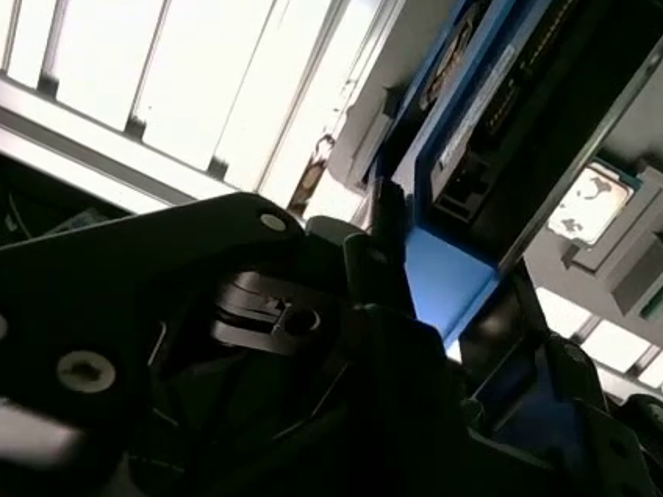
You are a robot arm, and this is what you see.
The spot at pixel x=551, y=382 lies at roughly 0.11 m from the camera.
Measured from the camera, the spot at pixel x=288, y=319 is 0.11 m away.
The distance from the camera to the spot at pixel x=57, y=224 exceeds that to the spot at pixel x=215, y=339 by 1.18 m.
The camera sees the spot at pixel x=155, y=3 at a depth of 0.27 m.
